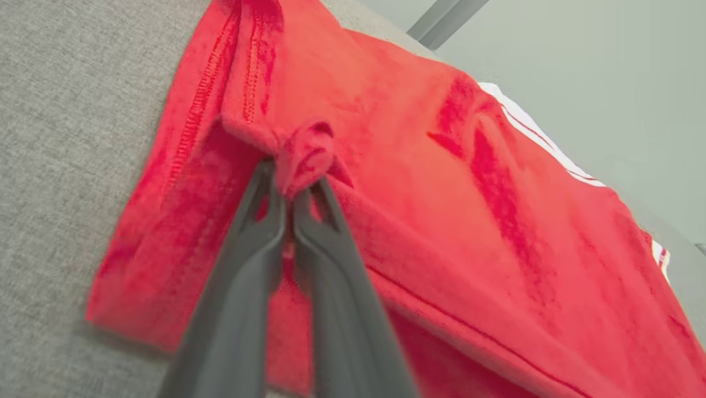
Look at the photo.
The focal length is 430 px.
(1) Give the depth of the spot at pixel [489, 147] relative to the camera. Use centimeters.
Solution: ~27.7 centimeters
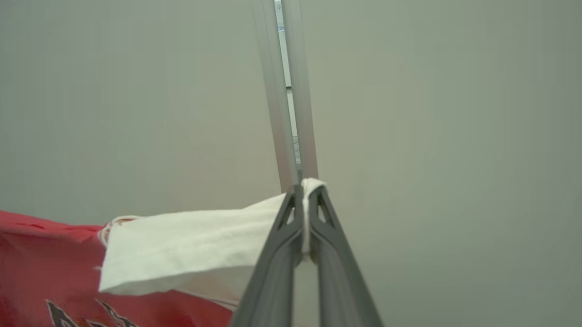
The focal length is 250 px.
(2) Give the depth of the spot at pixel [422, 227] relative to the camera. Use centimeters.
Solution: ~42.4 centimeters
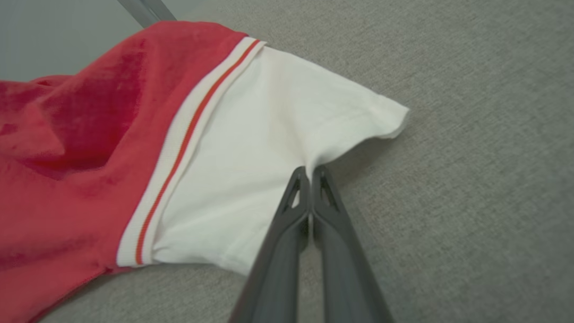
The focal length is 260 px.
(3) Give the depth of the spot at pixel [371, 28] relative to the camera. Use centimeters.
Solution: ~15.8 centimeters
